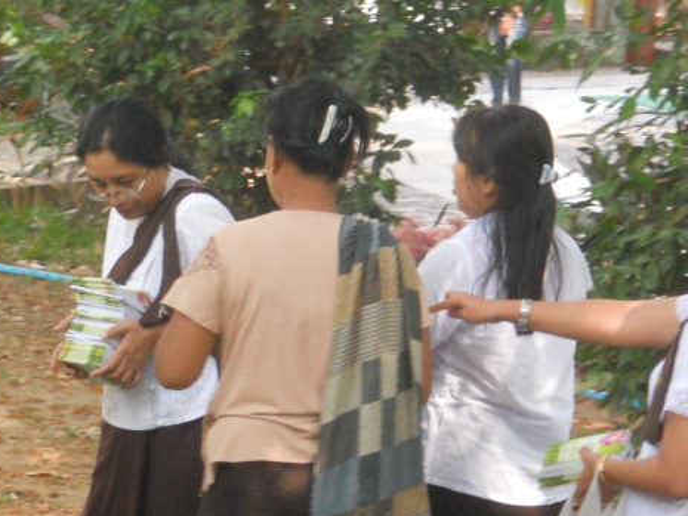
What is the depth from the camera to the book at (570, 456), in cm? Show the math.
Edge pixels: (539, 472), (631, 442)
Real span across the line of sight ≈ 17.4 cm
Span in the image = √((631 − 539)² + (472 − 442)²) = 97 px
Focal length ≈ 3380 px
Depth = focal length × real span / span in the image = 3380 × 17.4 / 97 = 606.3 cm
